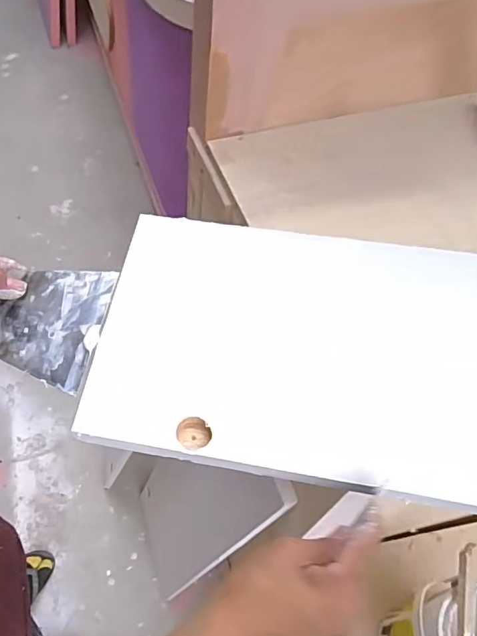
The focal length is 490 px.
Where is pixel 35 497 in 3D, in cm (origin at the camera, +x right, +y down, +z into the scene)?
(-61.4, 53.9, 131.3)

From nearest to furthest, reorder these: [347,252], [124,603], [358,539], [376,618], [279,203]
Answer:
[358,539], [347,252], [279,203], [376,618], [124,603]

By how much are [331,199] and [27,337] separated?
1.518 ft

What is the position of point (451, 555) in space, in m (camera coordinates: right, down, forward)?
(0.363, 0.429, 0.904)

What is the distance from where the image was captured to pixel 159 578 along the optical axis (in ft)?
4.028

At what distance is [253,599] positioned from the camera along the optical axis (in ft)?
1.123

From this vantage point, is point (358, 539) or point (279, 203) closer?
point (358, 539)

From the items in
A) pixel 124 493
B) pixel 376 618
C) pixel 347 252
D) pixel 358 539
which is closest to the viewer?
pixel 358 539

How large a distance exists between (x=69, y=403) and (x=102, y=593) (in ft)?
1.955

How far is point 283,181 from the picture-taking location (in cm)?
71.3

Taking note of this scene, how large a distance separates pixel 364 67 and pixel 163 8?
2.535 ft

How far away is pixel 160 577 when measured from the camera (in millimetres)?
1227

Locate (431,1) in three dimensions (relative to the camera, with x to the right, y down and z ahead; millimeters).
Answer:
(229, -394, 737)

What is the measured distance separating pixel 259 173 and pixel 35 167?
1.831 metres

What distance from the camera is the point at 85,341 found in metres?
0.375

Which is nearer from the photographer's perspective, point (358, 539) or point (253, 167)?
point (358, 539)

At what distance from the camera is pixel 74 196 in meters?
2.284

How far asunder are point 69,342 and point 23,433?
1252mm

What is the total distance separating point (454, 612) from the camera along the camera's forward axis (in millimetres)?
668

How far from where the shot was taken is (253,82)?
734mm

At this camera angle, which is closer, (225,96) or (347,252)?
(347,252)

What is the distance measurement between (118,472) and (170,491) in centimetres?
17.2

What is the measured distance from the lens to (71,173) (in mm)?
2231
